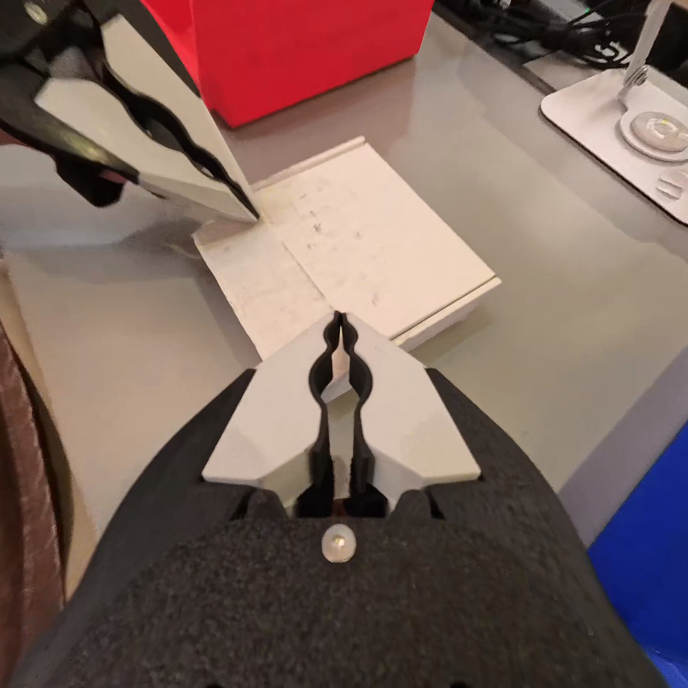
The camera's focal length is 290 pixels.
Query: need distance the spot at (474, 301) to the spot at (245, 531)
[mm]
Result: 181
Query: Depth comparison between the spot at (245, 531) and the spot at (633, 445): which is farther?
Result: spot at (633, 445)
Query: the depth at the spot at (474, 301) (mm)?
Result: 187
Query: What's the camera's distance to the spot at (378, 396) (mm)?
Result: 85
Query: I need the actual distance from the spot at (385, 382) to the spot at (633, 445), not the on-screen one. [mm]
Result: 233
Query: Measure how far the spot at (378, 396) and the spot at (474, 8) are from each other. [mm]
Result: 585
Query: How far is the spot at (385, 382) from where the picture was taken (mm)?
Result: 90
